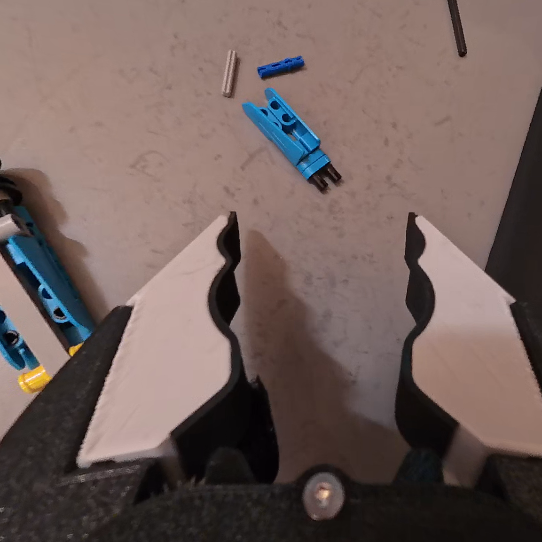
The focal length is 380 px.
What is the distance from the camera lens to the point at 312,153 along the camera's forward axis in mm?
174

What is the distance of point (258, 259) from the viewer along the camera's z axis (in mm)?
170

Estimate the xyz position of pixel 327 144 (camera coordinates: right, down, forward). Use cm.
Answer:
(3.1, -6.4, 18.3)

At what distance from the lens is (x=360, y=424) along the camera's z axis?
161 mm

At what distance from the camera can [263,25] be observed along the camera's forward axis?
19.1 cm

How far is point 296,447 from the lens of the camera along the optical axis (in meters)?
0.158

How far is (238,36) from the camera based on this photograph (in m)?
0.189

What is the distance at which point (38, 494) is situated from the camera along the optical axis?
0.063 meters

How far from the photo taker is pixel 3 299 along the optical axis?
0.138 m

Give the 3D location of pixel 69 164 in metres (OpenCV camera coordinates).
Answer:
(-0.080, -0.045, 0.170)

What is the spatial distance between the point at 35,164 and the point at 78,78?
0.043 metres

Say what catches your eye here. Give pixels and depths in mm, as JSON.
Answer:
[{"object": "dark-blue pin", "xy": [280, 66], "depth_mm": 183}, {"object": "grey table", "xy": [73, 4], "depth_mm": 183}, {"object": "black axle", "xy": [455, 20], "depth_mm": 201}, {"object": "grey axle", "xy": [229, 73], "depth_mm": 181}]
